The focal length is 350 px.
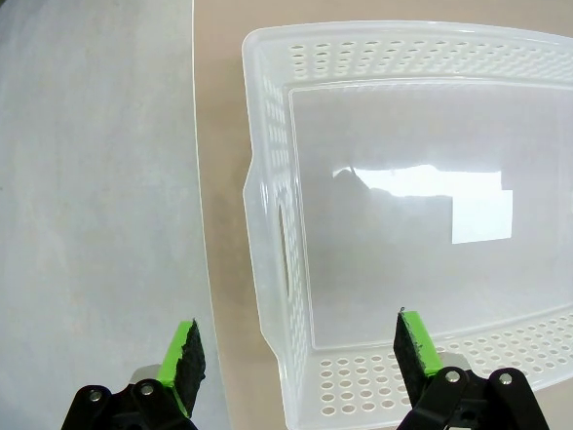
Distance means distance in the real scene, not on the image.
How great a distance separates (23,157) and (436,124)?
4.828 ft

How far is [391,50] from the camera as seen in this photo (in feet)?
0.519

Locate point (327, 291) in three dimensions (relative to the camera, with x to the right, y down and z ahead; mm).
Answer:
(28, 51, 234)

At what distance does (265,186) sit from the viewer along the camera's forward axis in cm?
15.6

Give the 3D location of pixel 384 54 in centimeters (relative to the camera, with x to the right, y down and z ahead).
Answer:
(5.0, -8.2, 16.2)

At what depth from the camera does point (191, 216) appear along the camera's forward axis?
1.113m

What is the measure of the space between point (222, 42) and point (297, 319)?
180mm

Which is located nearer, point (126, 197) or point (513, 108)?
point (513, 108)

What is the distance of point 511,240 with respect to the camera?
220mm

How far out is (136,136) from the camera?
107.6cm

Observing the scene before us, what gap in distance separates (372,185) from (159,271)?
42.46 inches

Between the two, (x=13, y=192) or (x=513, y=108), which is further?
(x=13, y=192)

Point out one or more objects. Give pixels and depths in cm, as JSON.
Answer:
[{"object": "basket", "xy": [268, 175], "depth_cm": 15.7}]

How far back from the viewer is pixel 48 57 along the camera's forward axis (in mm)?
1043

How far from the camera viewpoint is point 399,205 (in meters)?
0.221

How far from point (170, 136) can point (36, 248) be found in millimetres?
760

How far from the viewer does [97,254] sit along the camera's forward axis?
116.5 cm
